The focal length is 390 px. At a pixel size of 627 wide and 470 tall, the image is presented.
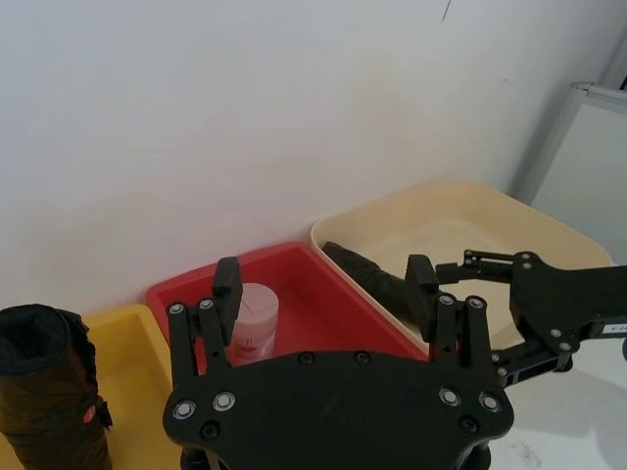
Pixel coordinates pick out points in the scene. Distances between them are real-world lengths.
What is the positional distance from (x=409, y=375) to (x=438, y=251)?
0.549m

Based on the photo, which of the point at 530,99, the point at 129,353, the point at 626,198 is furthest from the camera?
the point at 626,198

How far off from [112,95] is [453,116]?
47.3 centimetres

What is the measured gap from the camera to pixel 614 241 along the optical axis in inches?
33.14

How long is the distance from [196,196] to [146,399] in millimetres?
184

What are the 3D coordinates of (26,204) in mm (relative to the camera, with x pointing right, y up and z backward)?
(-189, 21, -252)

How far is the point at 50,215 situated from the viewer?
0.873 ft

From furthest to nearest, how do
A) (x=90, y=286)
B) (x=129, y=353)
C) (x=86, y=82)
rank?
(x=129, y=353), (x=90, y=286), (x=86, y=82)

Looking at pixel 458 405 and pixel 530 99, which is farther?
pixel 530 99

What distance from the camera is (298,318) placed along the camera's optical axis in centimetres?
45.4

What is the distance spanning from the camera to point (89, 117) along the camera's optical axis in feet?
0.835

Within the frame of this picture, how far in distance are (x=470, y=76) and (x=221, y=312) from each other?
537 millimetres

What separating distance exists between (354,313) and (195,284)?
16.1 cm

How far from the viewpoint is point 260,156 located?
0.373 metres

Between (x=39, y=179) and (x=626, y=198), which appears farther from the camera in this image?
(x=626, y=198)

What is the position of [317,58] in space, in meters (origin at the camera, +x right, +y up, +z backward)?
(0.005, 0.166, -0.357)

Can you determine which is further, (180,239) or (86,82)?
(180,239)

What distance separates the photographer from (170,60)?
0.272 metres

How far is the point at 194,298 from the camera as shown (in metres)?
0.382

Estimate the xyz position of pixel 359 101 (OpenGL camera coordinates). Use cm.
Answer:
(5.1, 14.8, -42.3)

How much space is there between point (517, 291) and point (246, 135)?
0.831ft

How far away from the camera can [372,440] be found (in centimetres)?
9.5

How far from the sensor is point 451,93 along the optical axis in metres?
0.535
